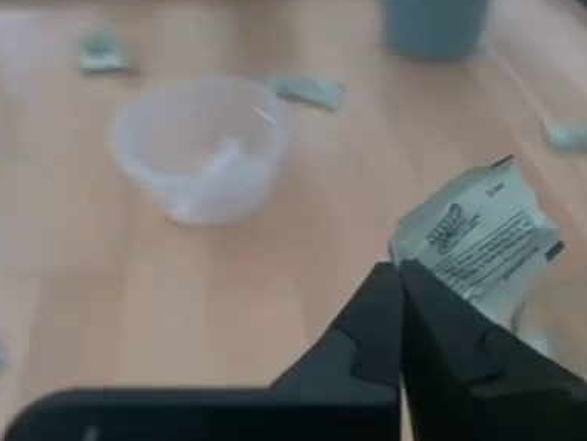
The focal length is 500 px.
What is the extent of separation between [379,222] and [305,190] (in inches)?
2.24

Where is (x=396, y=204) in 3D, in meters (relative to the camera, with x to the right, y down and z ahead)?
(0.070, -0.011, 0.333)

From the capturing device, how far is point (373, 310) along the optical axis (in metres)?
0.079

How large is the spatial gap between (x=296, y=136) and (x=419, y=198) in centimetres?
10.9

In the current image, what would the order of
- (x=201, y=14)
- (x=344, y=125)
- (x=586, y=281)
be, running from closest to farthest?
(x=586, y=281), (x=344, y=125), (x=201, y=14)

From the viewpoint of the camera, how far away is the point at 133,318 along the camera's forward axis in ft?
0.926

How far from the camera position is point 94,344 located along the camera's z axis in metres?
0.273

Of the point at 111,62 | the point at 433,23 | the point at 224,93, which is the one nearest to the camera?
the point at 224,93

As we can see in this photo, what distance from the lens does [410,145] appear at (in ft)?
1.225

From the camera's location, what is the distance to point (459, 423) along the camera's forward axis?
0.204ft

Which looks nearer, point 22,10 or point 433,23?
point 433,23

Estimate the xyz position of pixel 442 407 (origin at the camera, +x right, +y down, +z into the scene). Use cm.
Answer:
(2.1, 2.7, 7.0)

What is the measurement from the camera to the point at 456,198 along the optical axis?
115 millimetres

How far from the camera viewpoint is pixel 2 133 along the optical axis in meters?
0.398

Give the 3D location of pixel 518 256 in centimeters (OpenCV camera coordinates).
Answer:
(5.4, 0.9, 11.4)

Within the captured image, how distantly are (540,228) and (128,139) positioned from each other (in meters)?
0.258

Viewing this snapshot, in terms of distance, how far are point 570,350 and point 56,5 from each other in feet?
1.886

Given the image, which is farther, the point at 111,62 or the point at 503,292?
the point at 111,62

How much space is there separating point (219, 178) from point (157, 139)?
0.278ft

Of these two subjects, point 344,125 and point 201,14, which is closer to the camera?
point 344,125

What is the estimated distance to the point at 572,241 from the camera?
1.000ft

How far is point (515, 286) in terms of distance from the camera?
11.4 cm

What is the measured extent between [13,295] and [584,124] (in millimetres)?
422
